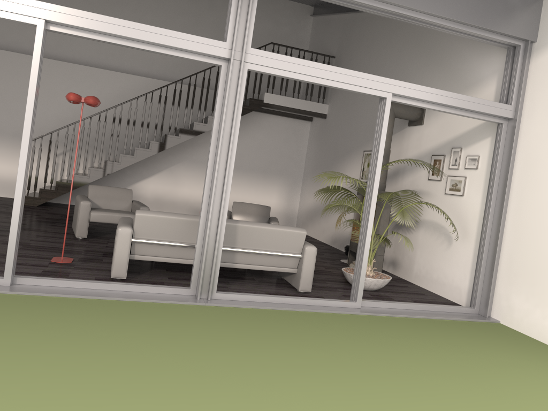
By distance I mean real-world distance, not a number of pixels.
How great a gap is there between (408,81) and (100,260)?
17.4 feet

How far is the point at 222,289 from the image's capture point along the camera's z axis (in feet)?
16.0

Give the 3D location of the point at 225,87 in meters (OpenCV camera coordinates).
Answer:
(-0.44, -0.91, 4.33)

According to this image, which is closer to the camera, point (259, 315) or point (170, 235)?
point (259, 315)

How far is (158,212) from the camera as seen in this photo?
15.5 feet

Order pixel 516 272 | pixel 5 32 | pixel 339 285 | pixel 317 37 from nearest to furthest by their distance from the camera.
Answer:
pixel 516 272, pixel 339 285, pixel 5 32, pixel 317 37

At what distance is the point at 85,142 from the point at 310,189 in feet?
16.7

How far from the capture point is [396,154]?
762 centimetres

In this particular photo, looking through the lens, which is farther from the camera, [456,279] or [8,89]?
[8,89]

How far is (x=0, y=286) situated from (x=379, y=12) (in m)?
4.29

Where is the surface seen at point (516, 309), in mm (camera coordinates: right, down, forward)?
(2529, 1276, 4941)

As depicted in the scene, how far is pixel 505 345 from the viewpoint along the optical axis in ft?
14.1

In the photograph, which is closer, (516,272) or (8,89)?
(516,272)

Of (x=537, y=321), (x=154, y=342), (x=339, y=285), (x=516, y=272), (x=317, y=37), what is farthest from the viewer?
(x=317, y=37)

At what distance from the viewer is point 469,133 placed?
19.7 ft

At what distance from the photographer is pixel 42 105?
32.8 ft

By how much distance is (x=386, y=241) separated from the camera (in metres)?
6.28

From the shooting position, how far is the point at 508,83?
5.30 meters

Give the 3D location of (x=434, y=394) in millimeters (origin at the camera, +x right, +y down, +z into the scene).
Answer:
(1018, 1313, 3001)

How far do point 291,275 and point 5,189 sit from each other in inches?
292

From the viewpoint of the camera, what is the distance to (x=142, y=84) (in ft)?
34.5

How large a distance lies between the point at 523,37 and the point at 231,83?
3.23 m

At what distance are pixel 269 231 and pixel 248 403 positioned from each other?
257 cm
